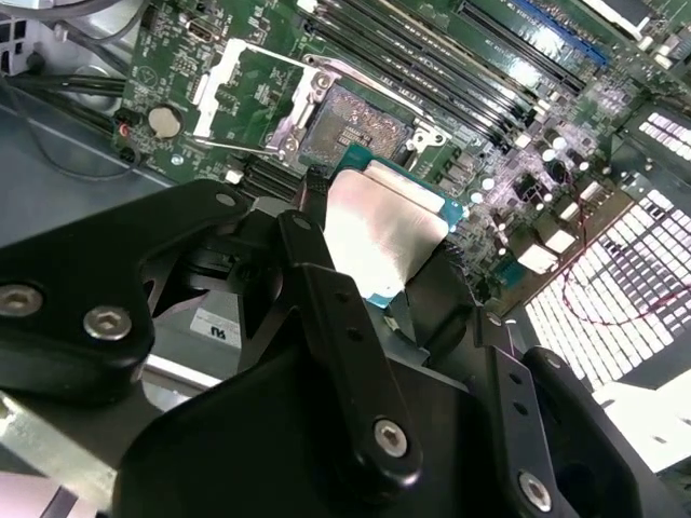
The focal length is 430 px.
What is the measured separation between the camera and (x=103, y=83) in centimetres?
27.8

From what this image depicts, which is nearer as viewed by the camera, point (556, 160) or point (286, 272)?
point (286, 272)

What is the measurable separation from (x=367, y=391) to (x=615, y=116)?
282 mm

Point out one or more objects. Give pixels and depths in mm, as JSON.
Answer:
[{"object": "cpu cover", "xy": [212, 79], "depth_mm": 218}]

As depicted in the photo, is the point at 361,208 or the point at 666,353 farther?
the point at 666,353

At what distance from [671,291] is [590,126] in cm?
11.5

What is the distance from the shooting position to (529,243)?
295 mm

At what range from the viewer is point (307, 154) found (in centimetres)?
28.5

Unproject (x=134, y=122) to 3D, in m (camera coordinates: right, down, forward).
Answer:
(-0.137, -0.088, 0.279)

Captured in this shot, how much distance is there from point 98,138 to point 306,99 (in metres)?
0.15

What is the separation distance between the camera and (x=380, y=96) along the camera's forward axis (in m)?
0.26

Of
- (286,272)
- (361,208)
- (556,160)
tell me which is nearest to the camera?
(286,272)

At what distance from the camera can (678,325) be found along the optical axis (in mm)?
207

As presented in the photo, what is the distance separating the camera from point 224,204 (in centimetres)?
10.1

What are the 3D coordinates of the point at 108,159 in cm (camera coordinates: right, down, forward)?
(-16.0, -6.6, 28.9)

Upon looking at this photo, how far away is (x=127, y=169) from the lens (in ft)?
0.94

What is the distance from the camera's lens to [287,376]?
0.07 metres

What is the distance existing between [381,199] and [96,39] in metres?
0.24
